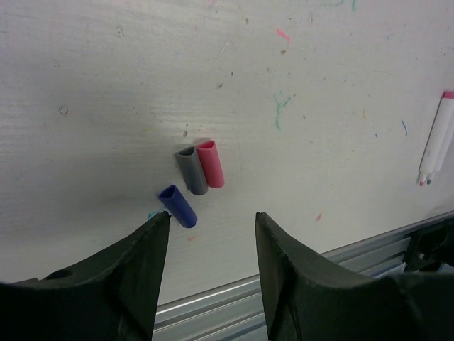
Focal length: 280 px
Give the depth of the pink cap located at (207, 150) relative to the camera. No need to be exact.
Answer:
Approximately 17 cm.
